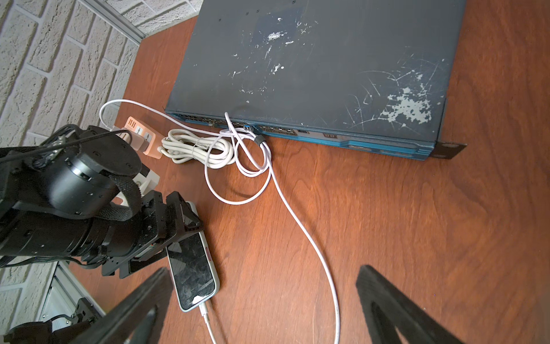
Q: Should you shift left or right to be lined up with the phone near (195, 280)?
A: Confirmed: left.
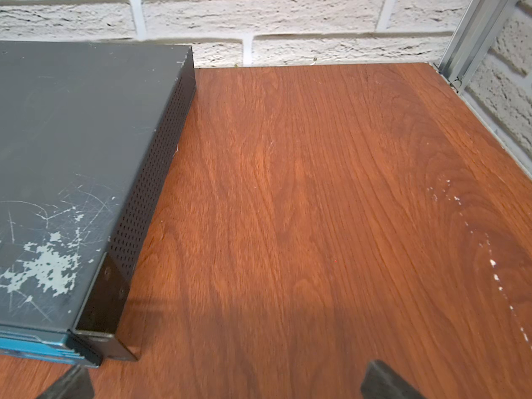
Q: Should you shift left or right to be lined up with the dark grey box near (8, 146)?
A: Confirmed: left.
